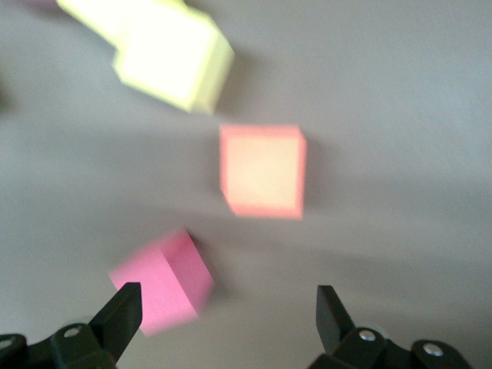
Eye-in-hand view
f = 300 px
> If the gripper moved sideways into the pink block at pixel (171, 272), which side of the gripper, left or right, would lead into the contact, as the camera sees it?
Left.
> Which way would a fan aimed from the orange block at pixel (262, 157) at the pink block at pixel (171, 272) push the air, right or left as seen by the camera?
Left.
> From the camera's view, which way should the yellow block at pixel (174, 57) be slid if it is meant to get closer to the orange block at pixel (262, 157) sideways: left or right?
Right.
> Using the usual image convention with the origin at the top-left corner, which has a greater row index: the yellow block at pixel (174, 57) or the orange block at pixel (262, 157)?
The orange block.
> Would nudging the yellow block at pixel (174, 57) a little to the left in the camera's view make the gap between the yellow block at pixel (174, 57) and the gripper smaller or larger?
Larger.
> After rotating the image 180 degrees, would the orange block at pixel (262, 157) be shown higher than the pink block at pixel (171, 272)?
No.
